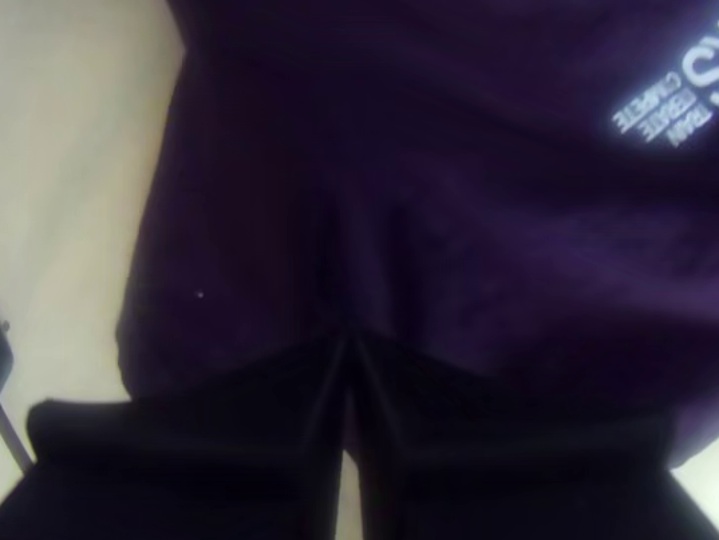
Prompt: Checking: how far is the spot at pixel (197, 169) from my camera right now?
Response: 17.5 centimetres

Prompt: Tell me the distance from the viewpoint to the spot at pixel (662, 235).
Response: 14.1 centimetres

Prompt: What's the as-the-crow-flies distance from the spot at pixel (210, 6) to the spot at pixel (662, 235)?
Response: 21.9 centimetres

Prompt: Compute the depth of the spot at pixel (16, 248) in camera coordinates.
Response: 21.1 centimetres

Prompt: Of the spot at pixel (91, 287) and the spot at pixel (668, 341), which is a longer way from the camera?
Response: the spot at pixel (91, 287)

